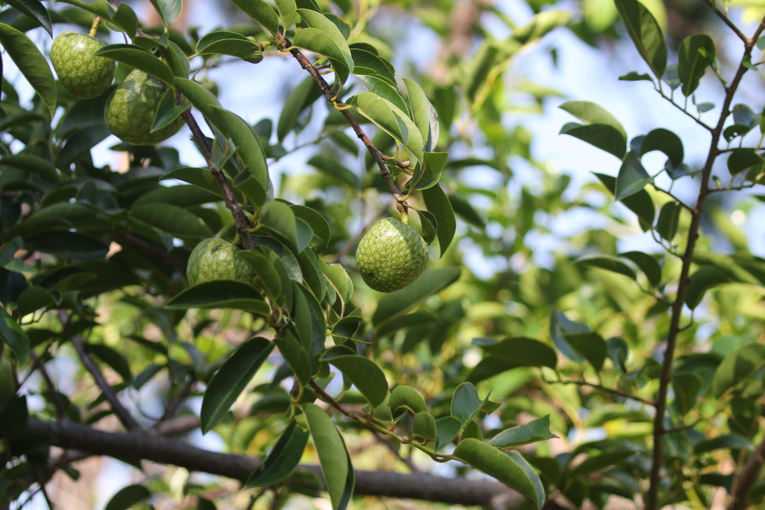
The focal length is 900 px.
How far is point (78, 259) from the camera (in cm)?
114.0
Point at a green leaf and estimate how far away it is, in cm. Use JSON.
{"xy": [219, 297], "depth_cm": 77.9}
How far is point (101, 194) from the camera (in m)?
1.13
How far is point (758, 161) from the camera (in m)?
1.02
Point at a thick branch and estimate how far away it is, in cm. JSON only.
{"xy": [220, 180], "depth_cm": 81.8}
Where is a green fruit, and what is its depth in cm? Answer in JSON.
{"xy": [138, 110], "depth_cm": 89.0}
